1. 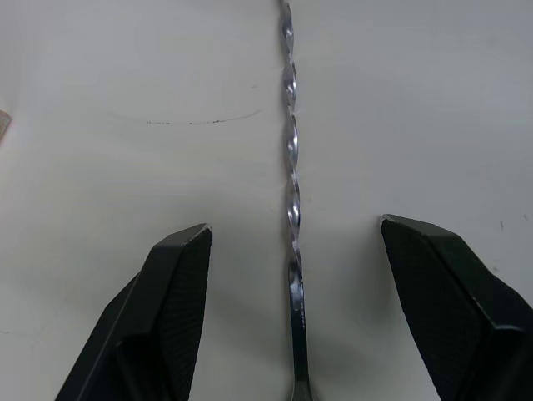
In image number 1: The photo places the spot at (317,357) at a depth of 9.2 cm.
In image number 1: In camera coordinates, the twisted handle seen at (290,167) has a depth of 10.4 cm.
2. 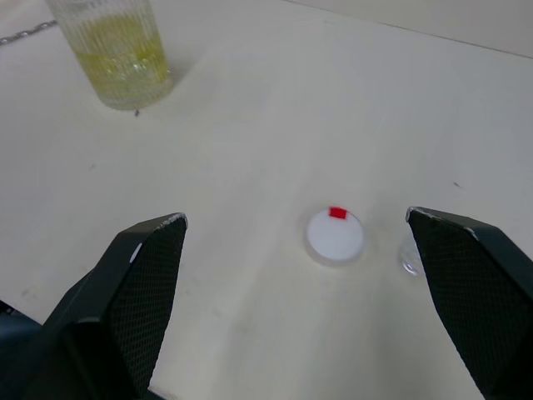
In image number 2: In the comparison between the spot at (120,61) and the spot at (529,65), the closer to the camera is the spot at (120,61).
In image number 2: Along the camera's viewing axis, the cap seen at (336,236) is 20.7 cm out.
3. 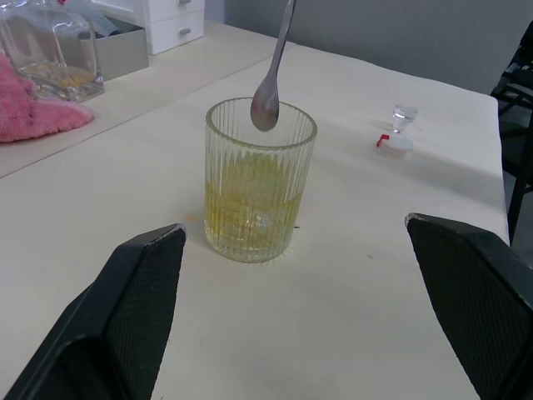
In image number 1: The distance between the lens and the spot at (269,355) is 9.2 cm.
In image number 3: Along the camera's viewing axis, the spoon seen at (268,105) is 16.8 cm out.
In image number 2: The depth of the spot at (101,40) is 23.5 cm.
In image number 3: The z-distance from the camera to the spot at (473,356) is 6.9 cm.
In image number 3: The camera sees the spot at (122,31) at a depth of 47.4 cm.
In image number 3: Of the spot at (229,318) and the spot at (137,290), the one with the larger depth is the spot at (229,318).
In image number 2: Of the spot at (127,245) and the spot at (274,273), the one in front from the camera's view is the spot at (127,245).
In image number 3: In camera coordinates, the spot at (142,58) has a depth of 47.2 cm.
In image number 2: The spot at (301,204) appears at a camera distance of 22.9 cm.
